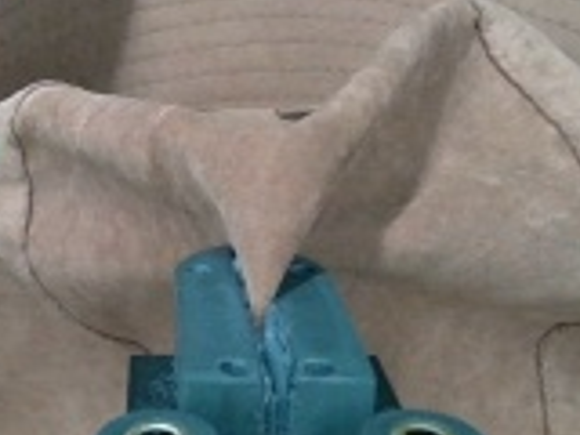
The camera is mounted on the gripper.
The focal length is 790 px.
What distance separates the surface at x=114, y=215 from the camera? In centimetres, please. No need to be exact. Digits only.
14
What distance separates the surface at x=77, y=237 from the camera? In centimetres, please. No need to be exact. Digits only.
14
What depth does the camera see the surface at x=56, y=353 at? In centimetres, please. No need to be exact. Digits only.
16
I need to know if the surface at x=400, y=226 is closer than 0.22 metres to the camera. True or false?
true
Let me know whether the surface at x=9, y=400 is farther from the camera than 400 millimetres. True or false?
false
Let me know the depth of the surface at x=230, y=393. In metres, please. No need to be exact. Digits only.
0.08
